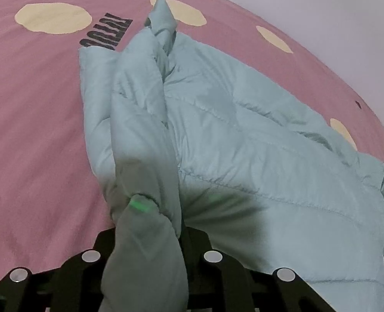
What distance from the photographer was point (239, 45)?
37.2 centimetres

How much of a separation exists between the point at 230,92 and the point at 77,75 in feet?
0.443

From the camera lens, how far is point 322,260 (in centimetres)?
15.7

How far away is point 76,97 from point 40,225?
0.106 metres

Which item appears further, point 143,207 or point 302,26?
point 302,26

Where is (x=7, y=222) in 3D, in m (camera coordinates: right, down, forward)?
(-0.099, 0.038, 0.097)

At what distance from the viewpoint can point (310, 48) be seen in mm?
597

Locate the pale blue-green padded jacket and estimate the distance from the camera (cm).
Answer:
[249,151], 17.1 cm

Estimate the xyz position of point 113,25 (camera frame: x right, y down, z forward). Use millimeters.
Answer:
(-92, -165, 252)

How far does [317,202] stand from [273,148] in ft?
0.207

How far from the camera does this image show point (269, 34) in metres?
0.499

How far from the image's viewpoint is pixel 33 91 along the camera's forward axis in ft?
0.496

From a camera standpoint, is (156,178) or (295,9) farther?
(295,9)

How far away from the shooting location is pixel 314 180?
19.6cm

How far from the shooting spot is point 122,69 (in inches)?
5.78

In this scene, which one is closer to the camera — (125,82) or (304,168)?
(125,82)

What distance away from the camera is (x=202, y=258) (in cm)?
7.6

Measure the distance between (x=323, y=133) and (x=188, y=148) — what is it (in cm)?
20.0
